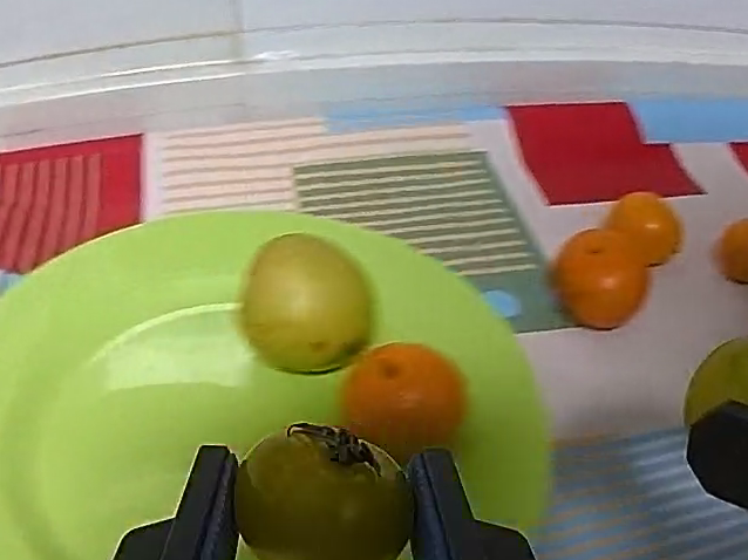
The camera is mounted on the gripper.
Q: To grasp the yellow-green fruit at (307, 294), what opening width is needed?
A) 18.6 cm B) 9.3 cm C) 4.7 cm
A: C
Q: In the actual world, the yellow-green fruit at (307, 294) is how far from the green plate at (67, 416)?
A) 5.2 cm B) 2.8 cm C) 10.0 cm D) 1.4 cm
A: C
Q: Along the viewing direction, how far away is the green plate at (67, 416)?
A) 39.2 cm B) 61.3 cm C) 16.1 cm D) 25.1 cm
A: D
